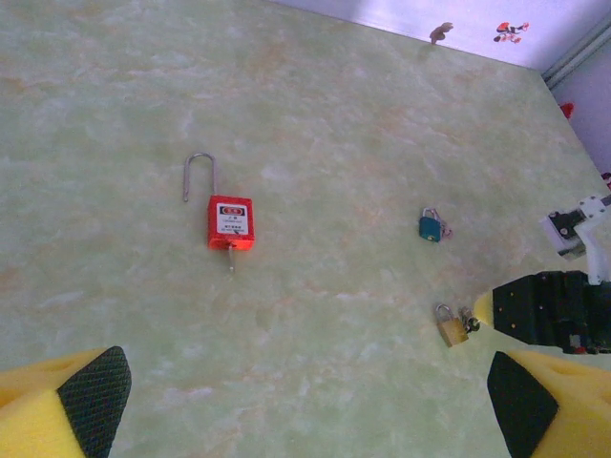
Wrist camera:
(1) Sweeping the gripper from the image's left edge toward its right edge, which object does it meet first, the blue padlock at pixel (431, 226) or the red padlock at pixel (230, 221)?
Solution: The red padlock.
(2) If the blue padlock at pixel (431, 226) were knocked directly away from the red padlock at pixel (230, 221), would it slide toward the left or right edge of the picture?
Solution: Right.
